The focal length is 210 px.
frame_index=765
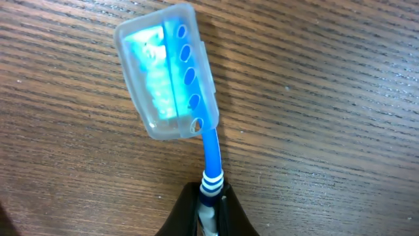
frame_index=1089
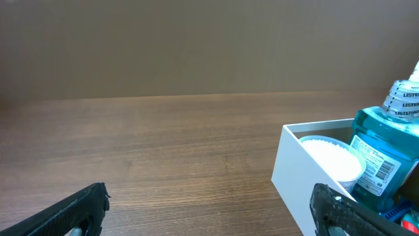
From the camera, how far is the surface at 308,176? about 0.235 m
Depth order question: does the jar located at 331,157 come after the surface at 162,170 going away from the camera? no
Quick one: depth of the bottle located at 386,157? about 0.239 m
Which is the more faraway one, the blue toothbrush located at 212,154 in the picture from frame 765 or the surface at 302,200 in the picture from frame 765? the surface at 302,200 in the picture from frame 765
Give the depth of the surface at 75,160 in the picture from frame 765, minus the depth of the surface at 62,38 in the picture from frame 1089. -0.413 m
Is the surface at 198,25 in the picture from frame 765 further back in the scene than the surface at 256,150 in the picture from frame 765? no
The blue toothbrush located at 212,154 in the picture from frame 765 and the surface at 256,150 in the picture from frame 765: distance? about 0.021 m
